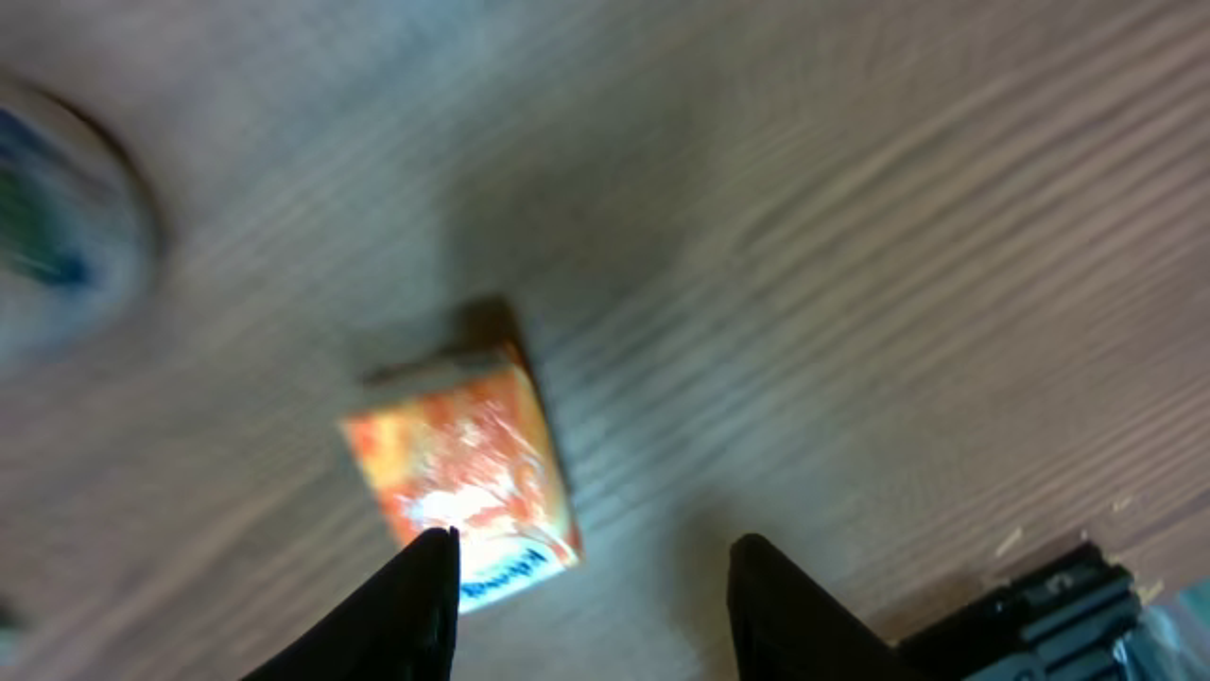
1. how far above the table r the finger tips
4.2 inches
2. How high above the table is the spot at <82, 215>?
0.7 inches
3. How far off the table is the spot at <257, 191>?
0.0 inches
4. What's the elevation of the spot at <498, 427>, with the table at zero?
1.0 inches
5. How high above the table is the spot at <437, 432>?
1.0 inches
